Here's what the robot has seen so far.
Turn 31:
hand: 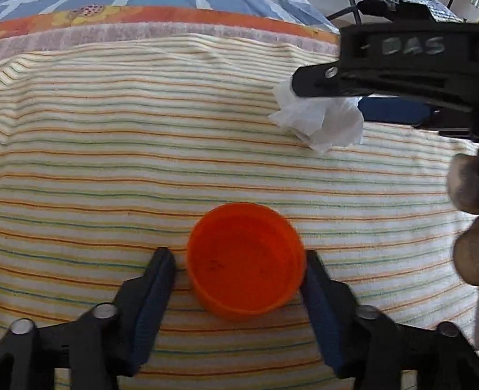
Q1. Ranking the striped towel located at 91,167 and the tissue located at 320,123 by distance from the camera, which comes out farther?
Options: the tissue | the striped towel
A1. the tissue

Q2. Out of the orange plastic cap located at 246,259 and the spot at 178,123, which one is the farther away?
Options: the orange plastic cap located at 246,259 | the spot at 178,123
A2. the spot at 178,123

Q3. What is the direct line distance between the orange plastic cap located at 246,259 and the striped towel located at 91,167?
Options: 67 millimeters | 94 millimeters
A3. 94 millimeters

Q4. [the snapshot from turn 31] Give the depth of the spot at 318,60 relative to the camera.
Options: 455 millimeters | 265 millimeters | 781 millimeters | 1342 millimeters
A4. 265 millimeters

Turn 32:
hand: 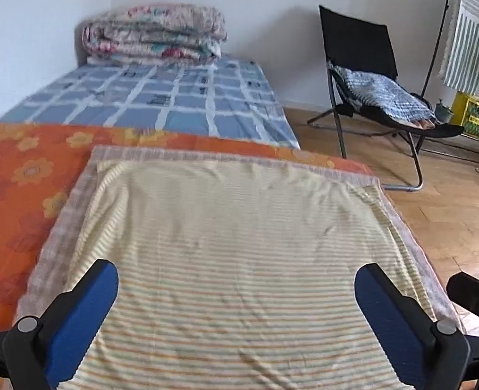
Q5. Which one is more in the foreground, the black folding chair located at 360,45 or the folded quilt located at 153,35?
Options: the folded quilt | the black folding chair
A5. the folded quilt

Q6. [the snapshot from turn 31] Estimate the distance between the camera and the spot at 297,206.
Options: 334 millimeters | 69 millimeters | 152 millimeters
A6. 152 millimeters

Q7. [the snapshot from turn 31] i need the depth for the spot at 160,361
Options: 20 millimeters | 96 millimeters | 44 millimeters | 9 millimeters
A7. 96 millimeters

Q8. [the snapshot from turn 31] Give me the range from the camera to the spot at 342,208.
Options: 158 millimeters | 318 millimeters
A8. 158 millimeters

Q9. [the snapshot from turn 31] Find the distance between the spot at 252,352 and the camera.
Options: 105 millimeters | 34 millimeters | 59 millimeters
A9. 105 millimeters

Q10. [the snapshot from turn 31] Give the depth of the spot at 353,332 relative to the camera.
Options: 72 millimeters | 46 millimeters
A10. 72 millimeters

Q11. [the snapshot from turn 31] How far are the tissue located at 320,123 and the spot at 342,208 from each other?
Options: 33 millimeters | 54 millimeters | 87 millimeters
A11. 54 millimeters

